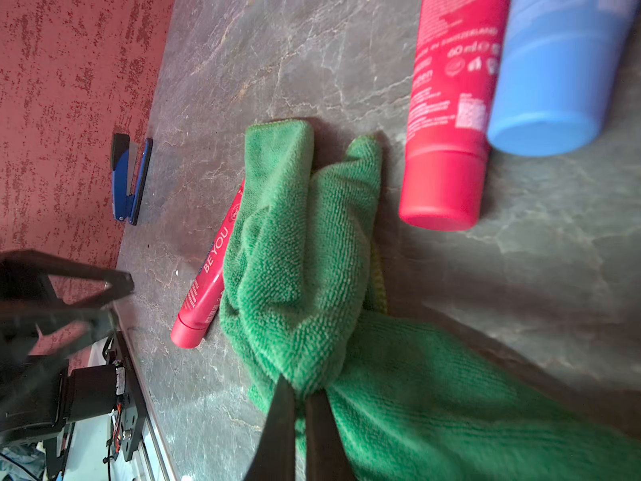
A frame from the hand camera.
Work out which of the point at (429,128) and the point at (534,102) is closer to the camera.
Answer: the point at (534,102)
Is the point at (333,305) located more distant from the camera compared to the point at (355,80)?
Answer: no
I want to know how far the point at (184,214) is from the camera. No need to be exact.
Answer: roughly 0.33 m
